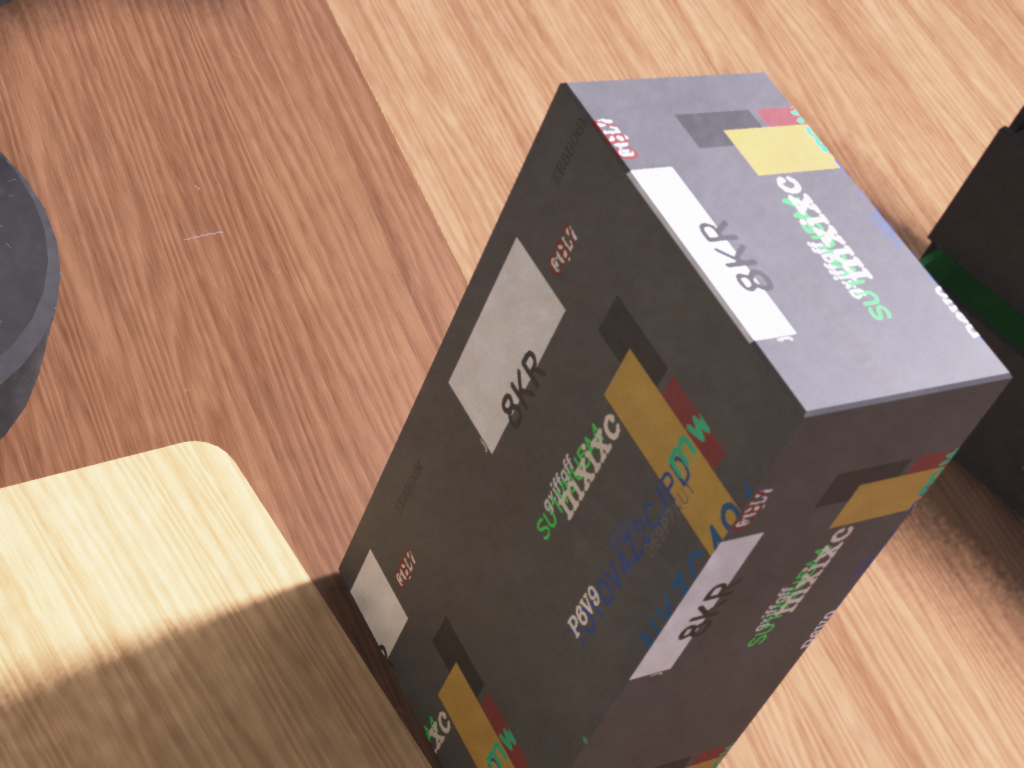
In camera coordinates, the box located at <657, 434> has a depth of 38 centimeters.
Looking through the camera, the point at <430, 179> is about 206 centimeters away.
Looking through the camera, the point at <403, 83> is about 216 centimeters away.
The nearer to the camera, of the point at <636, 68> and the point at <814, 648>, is the point at <814, 648>.
